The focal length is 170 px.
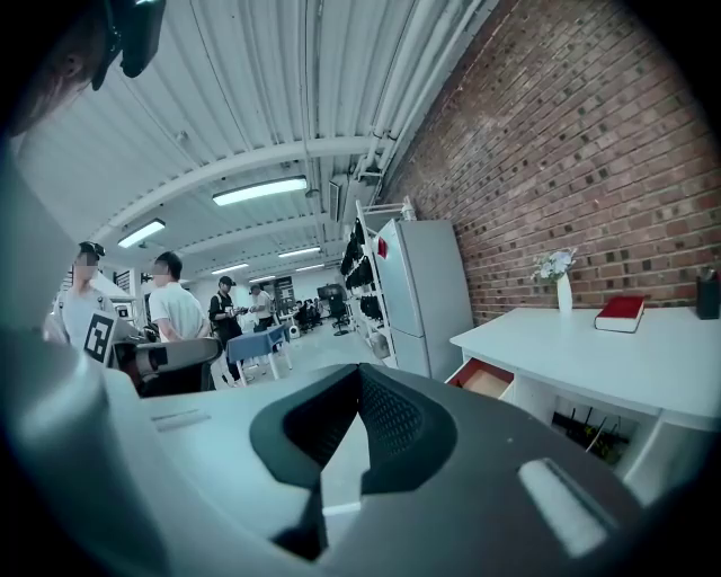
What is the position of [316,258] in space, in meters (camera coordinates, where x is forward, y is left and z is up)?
(4.917, 1.275, 0.649)

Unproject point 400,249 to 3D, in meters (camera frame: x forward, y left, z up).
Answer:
(1.146, -0.290, 0.215)

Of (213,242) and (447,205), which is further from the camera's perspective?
(213,242)

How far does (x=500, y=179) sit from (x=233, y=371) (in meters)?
3.735

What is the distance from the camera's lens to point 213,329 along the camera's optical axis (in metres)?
2.018

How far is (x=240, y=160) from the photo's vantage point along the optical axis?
1492 mm

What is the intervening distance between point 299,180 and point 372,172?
3.180 ft

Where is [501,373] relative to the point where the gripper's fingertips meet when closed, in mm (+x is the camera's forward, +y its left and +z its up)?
(482, -674, -382)

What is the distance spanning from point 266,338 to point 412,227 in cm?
210.2

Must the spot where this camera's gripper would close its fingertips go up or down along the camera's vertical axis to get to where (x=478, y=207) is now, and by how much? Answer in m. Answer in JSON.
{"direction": "up", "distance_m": 0.593}

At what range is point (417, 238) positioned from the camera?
3.903 ft

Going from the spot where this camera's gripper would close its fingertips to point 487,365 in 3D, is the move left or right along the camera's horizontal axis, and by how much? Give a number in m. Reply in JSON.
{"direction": "right", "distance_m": 0.658}

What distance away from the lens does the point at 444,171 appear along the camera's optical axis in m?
1.263

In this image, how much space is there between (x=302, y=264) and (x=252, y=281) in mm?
1595

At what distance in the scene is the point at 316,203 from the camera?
320.5 centimetres

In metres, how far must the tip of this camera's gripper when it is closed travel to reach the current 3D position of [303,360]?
3.502

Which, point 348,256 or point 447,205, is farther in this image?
point 348,256

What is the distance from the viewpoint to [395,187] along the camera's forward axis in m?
2.215

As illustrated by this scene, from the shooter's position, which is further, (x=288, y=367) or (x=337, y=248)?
(x=337, y=248)

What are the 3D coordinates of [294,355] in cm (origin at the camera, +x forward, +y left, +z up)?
(340.6, 141.3, -165.5)

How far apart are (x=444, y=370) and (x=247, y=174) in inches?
127.98

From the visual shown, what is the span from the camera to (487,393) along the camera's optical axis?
0.582 meters

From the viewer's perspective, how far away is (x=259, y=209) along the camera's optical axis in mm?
2889

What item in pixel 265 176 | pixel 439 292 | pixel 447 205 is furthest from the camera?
pixel 265 176

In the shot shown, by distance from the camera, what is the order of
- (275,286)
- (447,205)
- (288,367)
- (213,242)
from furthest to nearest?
(275,286)
(213,242)
(288,367)
(447,205)

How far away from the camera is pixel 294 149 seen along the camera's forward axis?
162.3 centimetres

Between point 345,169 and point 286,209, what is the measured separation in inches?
59.60
